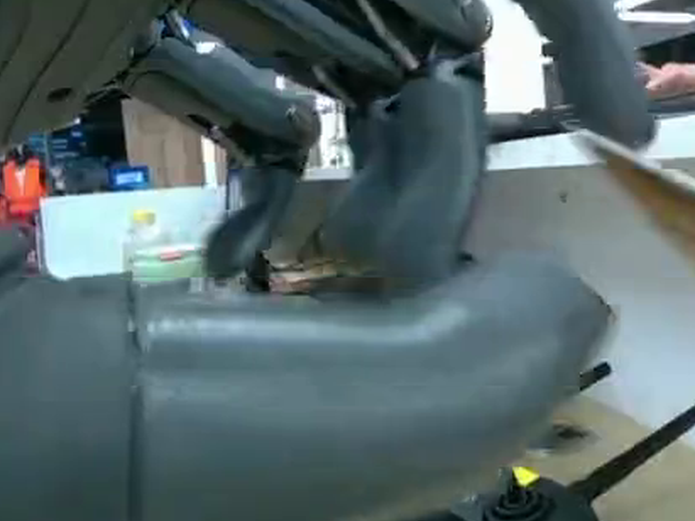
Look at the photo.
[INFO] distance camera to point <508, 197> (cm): 73.6
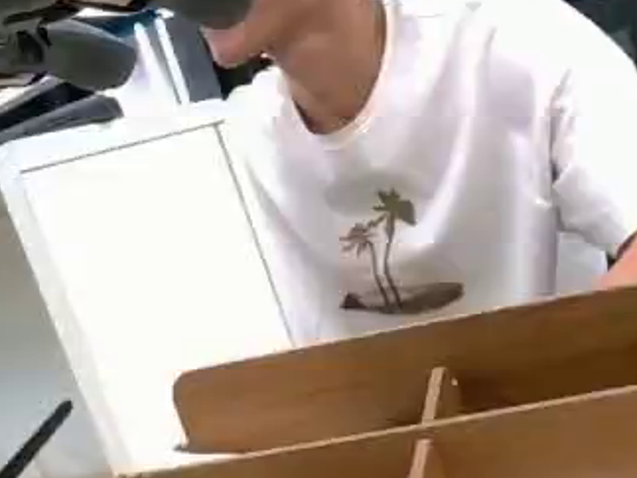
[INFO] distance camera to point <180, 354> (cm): 47.5
